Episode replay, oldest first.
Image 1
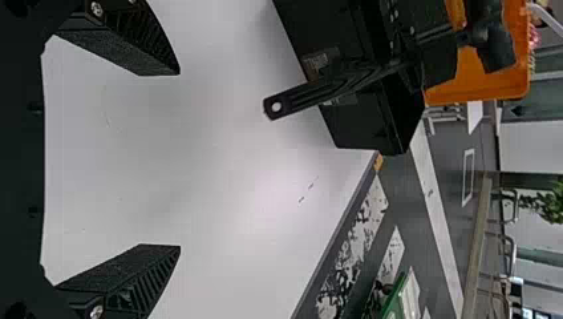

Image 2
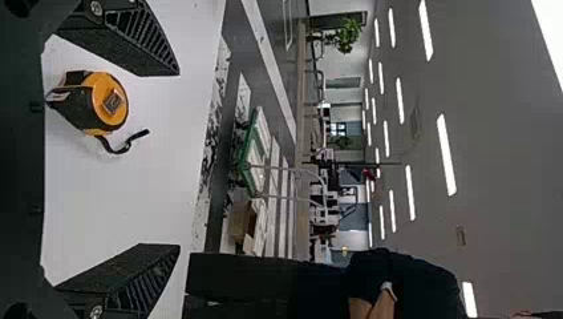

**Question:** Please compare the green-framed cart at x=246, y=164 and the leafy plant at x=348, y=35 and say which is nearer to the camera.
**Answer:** The green-framed cart

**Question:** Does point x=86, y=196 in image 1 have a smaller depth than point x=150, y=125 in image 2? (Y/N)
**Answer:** Y

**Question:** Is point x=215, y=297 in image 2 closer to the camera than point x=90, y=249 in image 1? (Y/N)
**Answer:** N

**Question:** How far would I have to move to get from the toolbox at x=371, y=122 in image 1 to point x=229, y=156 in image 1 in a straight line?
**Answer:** Around 26.5 cm

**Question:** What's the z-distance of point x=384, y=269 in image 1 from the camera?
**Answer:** Around 272.7 cm

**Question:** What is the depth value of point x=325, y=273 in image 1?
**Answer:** Around 196.7 cm

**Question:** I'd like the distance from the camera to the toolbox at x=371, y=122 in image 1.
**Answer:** Around 52.1 cm

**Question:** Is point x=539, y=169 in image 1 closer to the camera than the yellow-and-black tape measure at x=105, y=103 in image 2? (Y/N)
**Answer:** N

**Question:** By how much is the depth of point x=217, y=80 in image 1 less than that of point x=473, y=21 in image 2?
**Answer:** 315.9 cm

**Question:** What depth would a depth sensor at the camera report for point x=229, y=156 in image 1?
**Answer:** Around 41.5 cm

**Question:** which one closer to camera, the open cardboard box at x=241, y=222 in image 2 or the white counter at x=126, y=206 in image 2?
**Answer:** The white counter

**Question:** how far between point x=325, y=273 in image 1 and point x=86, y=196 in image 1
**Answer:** Around 190.2 cm

